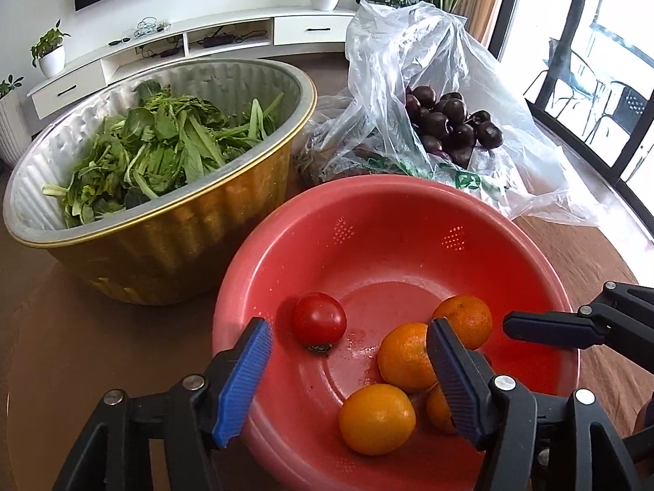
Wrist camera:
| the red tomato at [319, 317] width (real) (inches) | 1.3 |
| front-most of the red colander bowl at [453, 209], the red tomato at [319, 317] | red tomato |
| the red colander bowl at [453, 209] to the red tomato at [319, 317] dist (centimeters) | 11.2 |
